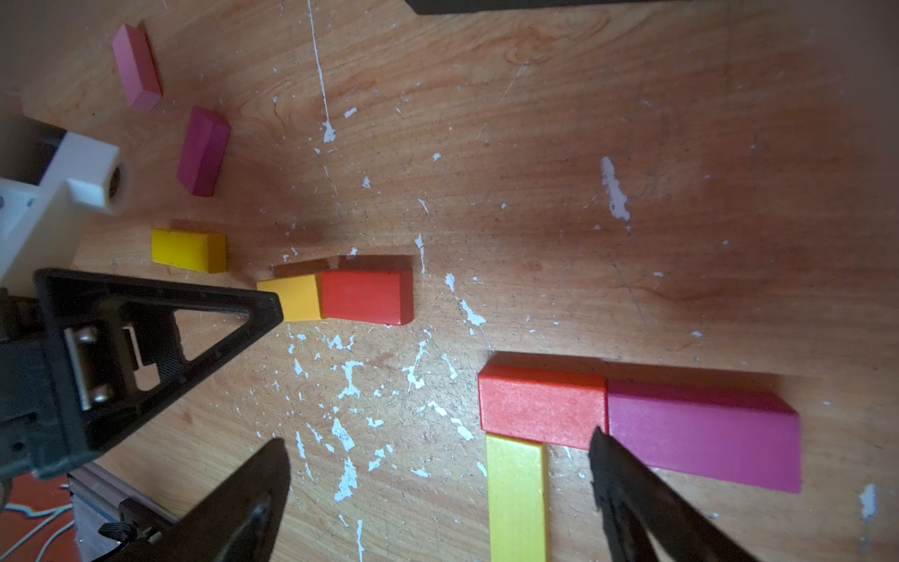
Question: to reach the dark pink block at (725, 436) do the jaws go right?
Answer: Yes.

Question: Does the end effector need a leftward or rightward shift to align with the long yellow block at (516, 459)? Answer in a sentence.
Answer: Horizontally, the long yellow block at (516, 459) is offset from the gripper to the right.

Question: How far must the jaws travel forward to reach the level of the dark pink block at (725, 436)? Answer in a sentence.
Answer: The approach-axis offset between the TCP and the dark pink block at (725, 436) is 2.0 centimeters.

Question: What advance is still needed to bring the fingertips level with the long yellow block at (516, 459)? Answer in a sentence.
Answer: The approach depth from the fingertips to the long yellow block at (516, 459) is about 4.1 centimeters.

